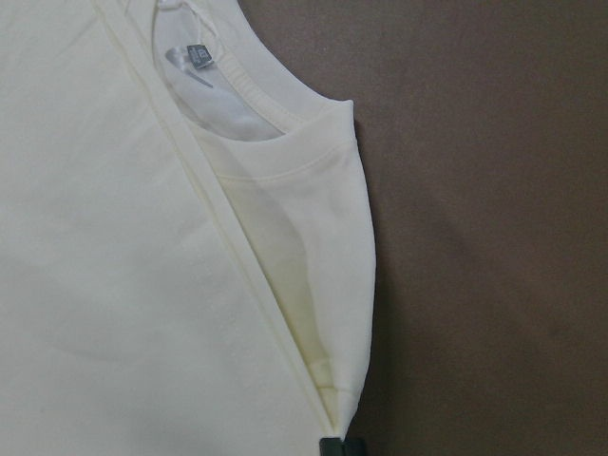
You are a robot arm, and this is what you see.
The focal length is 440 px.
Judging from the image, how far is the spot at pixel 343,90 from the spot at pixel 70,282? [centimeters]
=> Approx. 18.8 cm.
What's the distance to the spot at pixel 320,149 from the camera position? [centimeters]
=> Approx. 22.7 cm.
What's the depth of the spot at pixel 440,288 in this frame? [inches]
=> Approx. 7.8 in.
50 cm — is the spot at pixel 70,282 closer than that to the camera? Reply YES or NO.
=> YES.
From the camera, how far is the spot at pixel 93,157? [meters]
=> Approx. 0.264 m.
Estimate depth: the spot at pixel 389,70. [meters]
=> Approx. 0.226 m.
